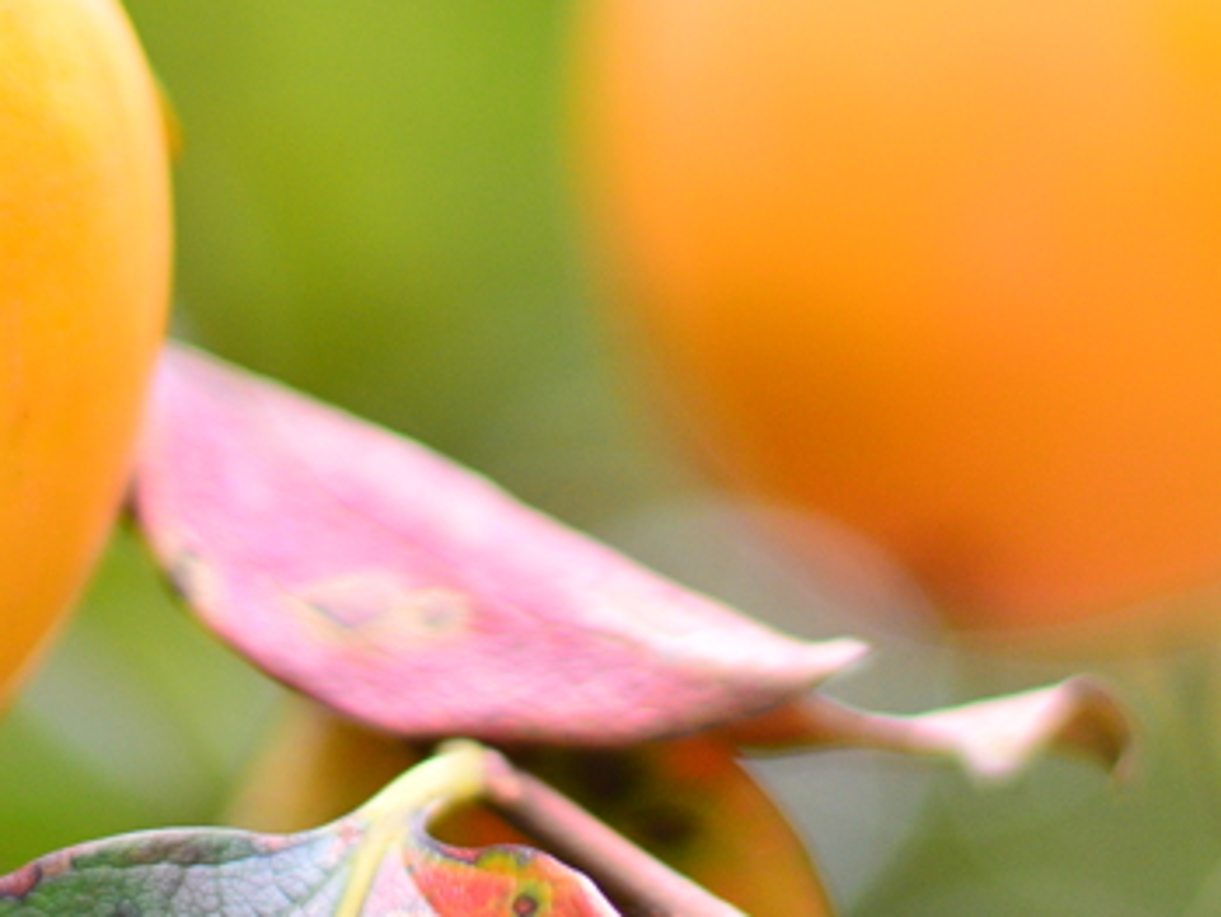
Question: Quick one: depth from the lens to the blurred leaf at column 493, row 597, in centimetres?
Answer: 21.7

